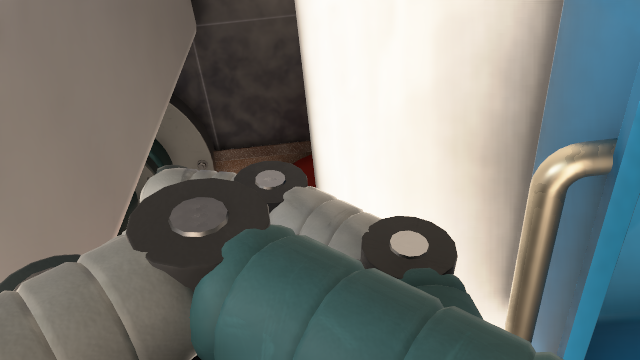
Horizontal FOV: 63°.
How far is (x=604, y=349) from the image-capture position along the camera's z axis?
0.821 feet

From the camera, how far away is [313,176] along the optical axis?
116.4 cm

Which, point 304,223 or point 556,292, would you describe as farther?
point 556,292

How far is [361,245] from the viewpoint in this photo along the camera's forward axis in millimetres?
95

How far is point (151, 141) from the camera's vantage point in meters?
0.680

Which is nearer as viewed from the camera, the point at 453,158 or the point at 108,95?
the point at 453,158

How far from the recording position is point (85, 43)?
0.505m

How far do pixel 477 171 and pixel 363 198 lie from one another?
2.00 inches

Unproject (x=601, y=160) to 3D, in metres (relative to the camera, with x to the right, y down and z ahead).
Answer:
(0.077, -0.005, 0.142)

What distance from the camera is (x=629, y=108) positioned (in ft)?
0.433

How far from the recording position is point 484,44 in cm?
19.1

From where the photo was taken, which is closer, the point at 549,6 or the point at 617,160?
the point at 617,160

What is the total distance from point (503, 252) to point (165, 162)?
0.998 m

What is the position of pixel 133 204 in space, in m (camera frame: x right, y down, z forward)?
(-0.393, 0.052, 1.097)

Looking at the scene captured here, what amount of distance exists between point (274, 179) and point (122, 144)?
19.96 inches

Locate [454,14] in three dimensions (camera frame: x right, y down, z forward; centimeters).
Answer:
(4.7, -5.8, 18.4)

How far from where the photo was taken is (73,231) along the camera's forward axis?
17.37 inches

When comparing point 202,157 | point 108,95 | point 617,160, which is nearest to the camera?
point 617,160

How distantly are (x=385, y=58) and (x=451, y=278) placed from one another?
0.121 meters

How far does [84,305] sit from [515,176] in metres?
0.205

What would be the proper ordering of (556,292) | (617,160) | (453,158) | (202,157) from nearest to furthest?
(617,160)
(556,292)
(453,158)
(202,157)

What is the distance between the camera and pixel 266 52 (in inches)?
43.40

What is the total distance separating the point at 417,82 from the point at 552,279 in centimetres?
9.2
